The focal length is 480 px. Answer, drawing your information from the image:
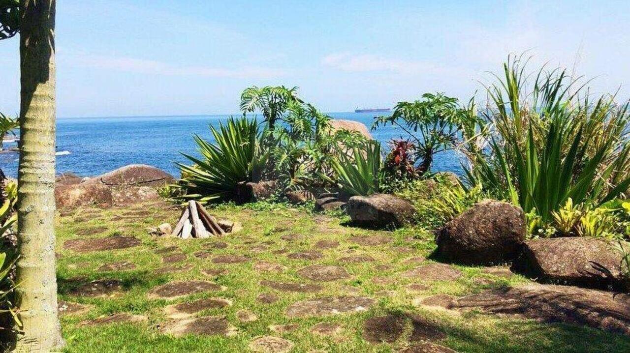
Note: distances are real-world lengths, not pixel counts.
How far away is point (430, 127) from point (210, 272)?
224 inches

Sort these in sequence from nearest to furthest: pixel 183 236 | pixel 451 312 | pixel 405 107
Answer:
pixel 451 312 → pixel 183 236 → pixel 405 107

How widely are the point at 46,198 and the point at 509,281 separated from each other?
4.37 m

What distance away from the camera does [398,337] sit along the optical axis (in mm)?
3635

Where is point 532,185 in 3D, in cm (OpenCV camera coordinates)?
(284, 12, 629)

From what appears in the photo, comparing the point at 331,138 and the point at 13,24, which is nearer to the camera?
the point at 13,24

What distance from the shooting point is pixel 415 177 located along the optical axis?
920 cm

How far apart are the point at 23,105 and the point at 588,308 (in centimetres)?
456

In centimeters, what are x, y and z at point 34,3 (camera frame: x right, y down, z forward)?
(-180, -111, 309)

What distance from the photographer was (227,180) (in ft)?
36.2

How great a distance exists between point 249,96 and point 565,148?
682 centimetres

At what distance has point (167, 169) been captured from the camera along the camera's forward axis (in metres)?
36.3

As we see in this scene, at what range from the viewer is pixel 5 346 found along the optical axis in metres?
3.11

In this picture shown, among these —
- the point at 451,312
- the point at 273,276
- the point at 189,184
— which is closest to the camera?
the point at 451,312

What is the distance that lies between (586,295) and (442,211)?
297 cm

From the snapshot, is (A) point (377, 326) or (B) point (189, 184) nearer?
(A) point (377, 326)

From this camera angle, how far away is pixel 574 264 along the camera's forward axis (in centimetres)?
489

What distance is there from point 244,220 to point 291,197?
1.75 meters

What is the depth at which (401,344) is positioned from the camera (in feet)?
11.5

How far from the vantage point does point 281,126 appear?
11.2 metres

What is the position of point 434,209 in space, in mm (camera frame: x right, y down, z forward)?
(1888, 525, 7625)

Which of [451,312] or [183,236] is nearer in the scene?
[451,312]

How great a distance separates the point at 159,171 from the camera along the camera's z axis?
14.1 m
